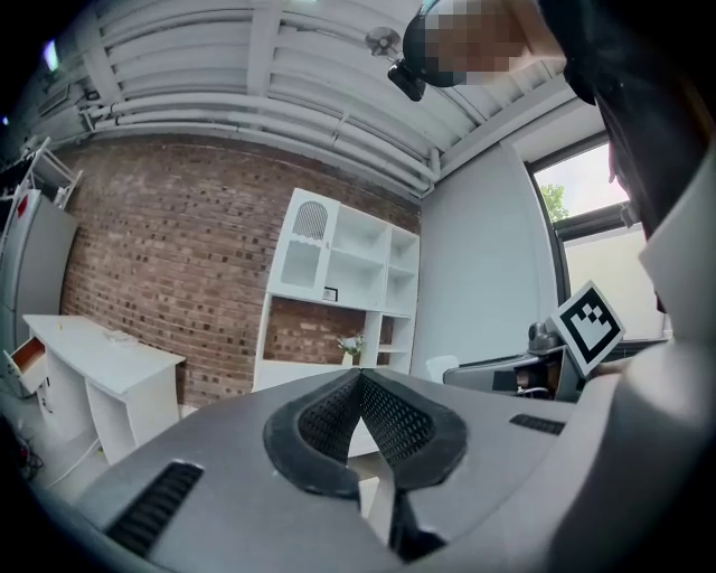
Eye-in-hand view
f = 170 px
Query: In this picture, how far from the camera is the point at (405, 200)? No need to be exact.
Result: 1.8 m.
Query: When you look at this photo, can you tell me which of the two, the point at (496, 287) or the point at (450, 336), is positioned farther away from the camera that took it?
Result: The point at (450, 336).
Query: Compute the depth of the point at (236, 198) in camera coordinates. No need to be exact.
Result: 1.0 m.
